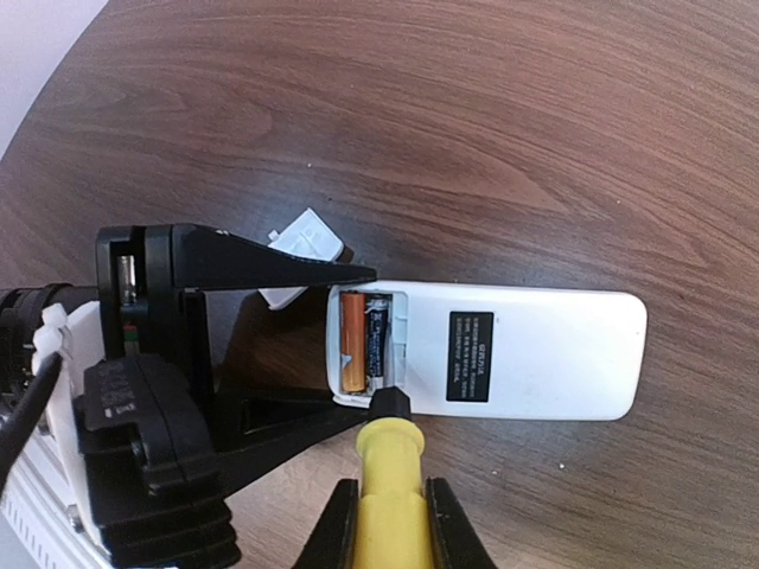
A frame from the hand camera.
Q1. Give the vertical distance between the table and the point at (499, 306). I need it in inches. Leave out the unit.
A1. 1.3

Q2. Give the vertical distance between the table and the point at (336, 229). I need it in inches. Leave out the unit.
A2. 0.0

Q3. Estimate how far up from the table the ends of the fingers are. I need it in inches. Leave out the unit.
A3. 3.2

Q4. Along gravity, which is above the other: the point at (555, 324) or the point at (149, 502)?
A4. point at (149, 502)

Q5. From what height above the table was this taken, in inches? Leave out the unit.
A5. 7.2

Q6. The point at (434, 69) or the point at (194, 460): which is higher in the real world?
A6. point at (194, 460)

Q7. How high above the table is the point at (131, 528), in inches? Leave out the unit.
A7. 5.4

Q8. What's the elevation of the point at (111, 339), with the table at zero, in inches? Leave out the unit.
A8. 3.6

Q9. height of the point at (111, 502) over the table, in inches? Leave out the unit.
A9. 5.5

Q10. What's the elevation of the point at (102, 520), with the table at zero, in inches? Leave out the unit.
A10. 5.6

